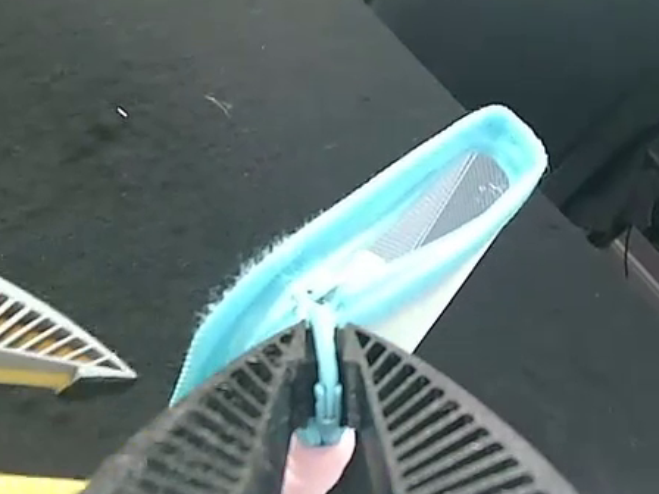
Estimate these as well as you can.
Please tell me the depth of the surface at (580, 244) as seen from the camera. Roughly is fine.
About 47 centimetres

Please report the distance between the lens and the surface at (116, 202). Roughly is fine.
About 39 centimetres

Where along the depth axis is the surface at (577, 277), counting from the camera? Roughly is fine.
About 45 centimetres

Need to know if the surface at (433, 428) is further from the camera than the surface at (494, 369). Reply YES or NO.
NO

